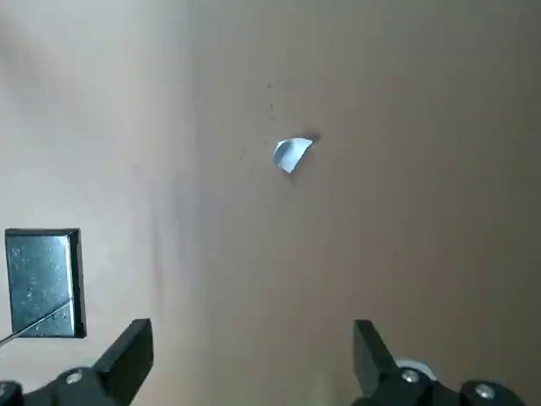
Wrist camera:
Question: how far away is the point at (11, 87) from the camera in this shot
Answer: 608 millimeters.

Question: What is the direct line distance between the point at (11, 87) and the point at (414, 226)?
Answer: 762 millimeters.

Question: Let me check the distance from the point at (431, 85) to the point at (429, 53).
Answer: 55 millimeters.

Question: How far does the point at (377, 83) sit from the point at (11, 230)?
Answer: 710 millimeters.

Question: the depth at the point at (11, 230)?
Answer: 623 millimeters.

